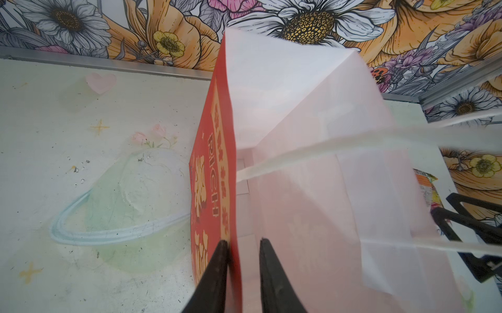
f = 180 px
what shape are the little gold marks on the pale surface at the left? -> they're shaped like stars.
how far till the fingertips are even with the upright red paper bag located at x=212, y=190 -> 0.03 m
Calculate the gripper-frame translation, excluding approach, that aligns the gripper with the upright red paper bag located at x=212, y=190. -> Left 0.02 m and up 0.01 m
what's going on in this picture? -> an open paper bag with a white inside and a red side stands on a pale patterned surface, with dark gripper tips at the bottom and a colorful floral print behind it.
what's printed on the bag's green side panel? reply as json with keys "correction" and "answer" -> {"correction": "the side panel is red, not green", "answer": "gold lettering and stars"}
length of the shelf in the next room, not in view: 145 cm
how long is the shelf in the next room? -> the shelf in the next room is 145 cm long.
